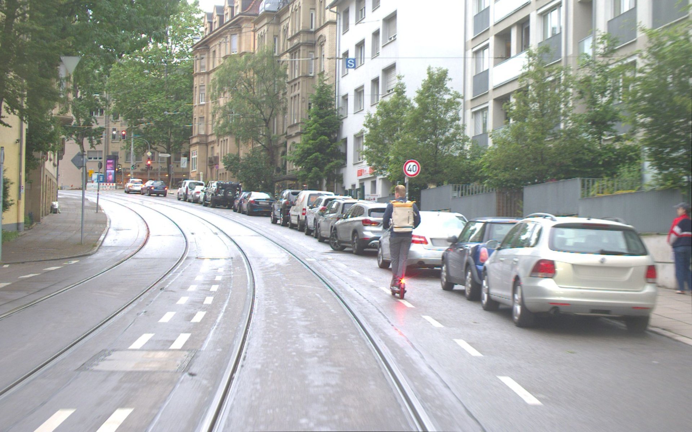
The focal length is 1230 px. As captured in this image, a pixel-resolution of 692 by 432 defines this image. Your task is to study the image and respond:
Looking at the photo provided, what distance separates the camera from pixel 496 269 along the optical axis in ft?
62.2

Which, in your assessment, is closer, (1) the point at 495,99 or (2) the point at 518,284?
(2) the point at 518,284

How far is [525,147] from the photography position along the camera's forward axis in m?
33.8

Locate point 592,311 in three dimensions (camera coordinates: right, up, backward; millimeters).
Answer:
(3066, -1226, -15217)

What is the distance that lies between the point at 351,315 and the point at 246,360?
5318 mm

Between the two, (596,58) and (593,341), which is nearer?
(593,341)

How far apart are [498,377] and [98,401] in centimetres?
372

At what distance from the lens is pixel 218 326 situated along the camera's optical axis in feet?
49.8

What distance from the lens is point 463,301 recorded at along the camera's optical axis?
2062 centimetres

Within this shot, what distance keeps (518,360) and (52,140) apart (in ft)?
146

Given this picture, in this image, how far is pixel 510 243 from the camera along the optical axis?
18139 millimetres

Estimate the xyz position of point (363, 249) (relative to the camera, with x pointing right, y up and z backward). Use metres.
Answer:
(0.59, -1.15, -37.76)

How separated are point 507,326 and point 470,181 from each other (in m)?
33.7

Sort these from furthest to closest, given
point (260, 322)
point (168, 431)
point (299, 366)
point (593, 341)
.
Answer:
1. point (260, 322)
2. point (593, 341)
3. point (299, 366)
4. point (168, 431)

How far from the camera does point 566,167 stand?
3464cm

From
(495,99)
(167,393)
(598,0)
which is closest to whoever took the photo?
(167,393)

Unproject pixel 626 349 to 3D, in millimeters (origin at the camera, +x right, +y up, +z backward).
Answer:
(3236, -1572, -14129)

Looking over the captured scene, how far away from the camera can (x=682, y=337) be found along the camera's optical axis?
15529 millimetres

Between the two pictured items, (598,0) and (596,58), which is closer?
(596,58)

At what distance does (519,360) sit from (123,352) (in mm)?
4007

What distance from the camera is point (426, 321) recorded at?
646 inches

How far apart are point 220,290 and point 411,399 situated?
12.7 meters

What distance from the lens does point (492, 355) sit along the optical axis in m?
12.8
